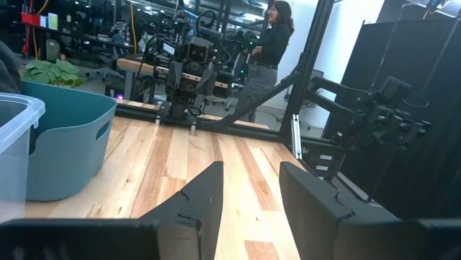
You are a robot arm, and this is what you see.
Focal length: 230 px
Relative to the jaws, the side-to-side position of the teal bin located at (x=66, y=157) is 9.0 inches to the left.
